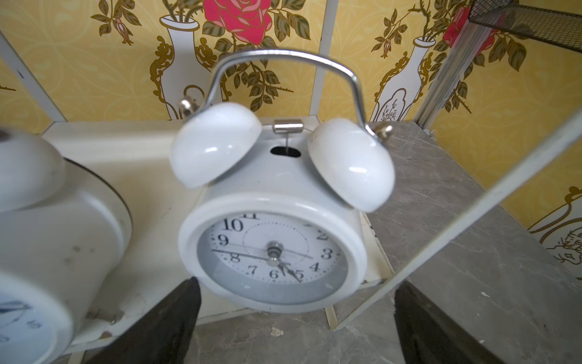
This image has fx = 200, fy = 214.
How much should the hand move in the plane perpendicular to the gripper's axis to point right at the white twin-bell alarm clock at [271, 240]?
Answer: The move is 10 millimeters to the left and 22 millimeters up.
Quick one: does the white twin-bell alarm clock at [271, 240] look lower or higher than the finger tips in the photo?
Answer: The white twin-bell alarm clock at [271, 240] is higher in the photo.
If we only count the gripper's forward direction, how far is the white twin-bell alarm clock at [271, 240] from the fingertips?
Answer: Something like 8 millimeters.
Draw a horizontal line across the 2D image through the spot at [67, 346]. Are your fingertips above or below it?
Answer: The fingertips appear above the spot at [67, 346] in the 2D image.
